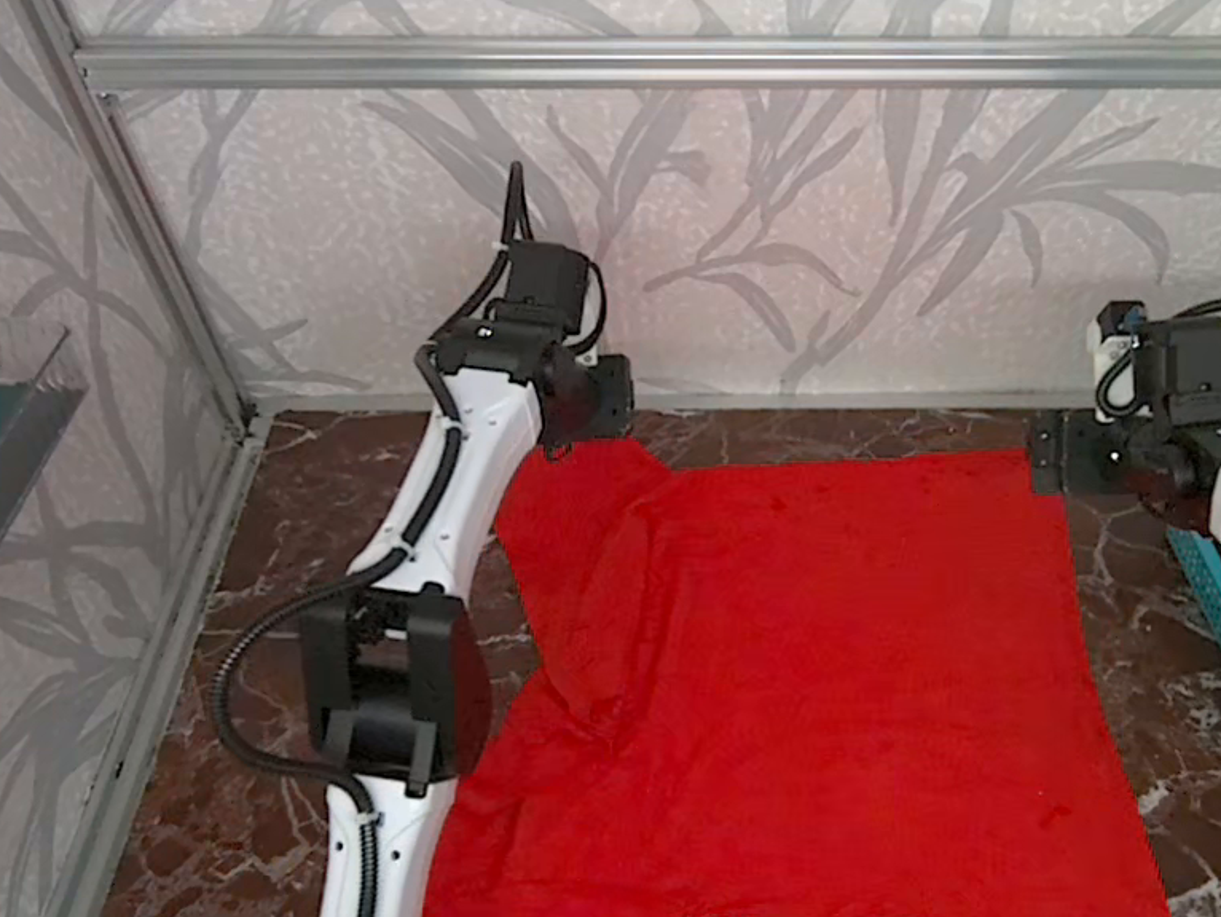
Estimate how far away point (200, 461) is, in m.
1.238
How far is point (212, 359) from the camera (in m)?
1.195
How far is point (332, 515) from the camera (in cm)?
115.0
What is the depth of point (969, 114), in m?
1.041
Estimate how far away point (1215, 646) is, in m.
1.045
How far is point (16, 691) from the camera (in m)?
0.925
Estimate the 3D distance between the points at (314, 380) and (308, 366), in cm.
1.6
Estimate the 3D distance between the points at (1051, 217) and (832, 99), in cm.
25.1
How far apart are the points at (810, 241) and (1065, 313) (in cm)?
28.3
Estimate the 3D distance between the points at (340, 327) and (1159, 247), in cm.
83.1
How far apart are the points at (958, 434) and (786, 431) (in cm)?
18.0
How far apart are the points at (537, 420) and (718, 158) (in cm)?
39.6
